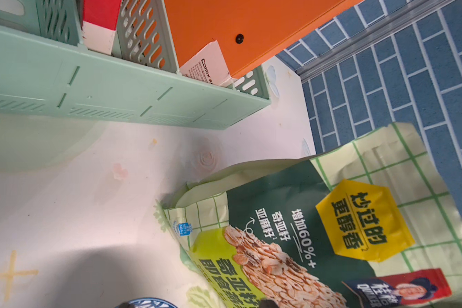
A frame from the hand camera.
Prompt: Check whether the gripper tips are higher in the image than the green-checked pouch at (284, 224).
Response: No.

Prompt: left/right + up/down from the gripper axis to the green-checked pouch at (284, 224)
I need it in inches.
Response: 2.7 in right and 1.0 in down.

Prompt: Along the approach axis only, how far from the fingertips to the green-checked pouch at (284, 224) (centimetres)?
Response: Approx. 8.1 cm.

